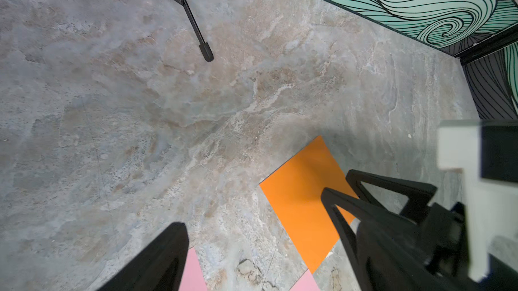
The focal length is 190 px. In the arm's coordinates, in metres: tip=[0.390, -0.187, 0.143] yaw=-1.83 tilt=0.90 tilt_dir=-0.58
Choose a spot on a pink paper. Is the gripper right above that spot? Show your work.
Pink paper: at (306, 279)
Where the gripper would land: (224, 215)
Error right in the picture ≈ 0.102 m
Error up in the picture ≈ -0.068 m
Picture right, in the arm's axes = (cos(yaw), sin(yaw)) = (cos(-1.83), sin(-1.83)) = (-0.256, -0.967)
Picture up, in the arm's axes = (-sin(yaw), cos(yaw)) = (0.967, -0.256)
Move = error right · picture right + error up · picture up = 0.102 · (-0.256, -0.967) + (-0.068) · (0.967, -0.256) = (-0.092, -0.081) m
Goal = tip + move = (0.390, -0.187) + (-0.092, -0.081) = (0.298, -0.268) m
Distance to move = √((-0.092)² + (-0.081)²) = 0.123 m
Lined up (within 0.02 m)? 0.123 ≥ 0.02, so no
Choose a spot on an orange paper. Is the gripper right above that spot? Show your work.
Orange paper: at (293, 187)
Where the gripper would land: (224, 215)
Error right in the picture ≈ 0.086 m
Error up in the picture ≈ 0.029 m
Picture right, in the arm's axes = (cos(yaw), sin(yaw)) = (cos(-1.83), sin(-1.83)) = (-0.256, -0.967)
Picture up, in the arm's axes = (-sin(yaw), cos(yaw)) = (0.967, -0.256)
Move = error right · picture right + error up · picture up = 0.086 · (-0.256, -0.967) + 0.029 · (0.967, -0.256) = (0.006, -0.091) m
Goal = tip + move = (0.390, -0.187) + (0.006, -0.091) = (0.396, -0.278) m
Distance to move = √(0.006² + (-0.091)²) = 0.091 m
Lined up (within 0.02 m)? 0.091 ≥ 0.02, so no
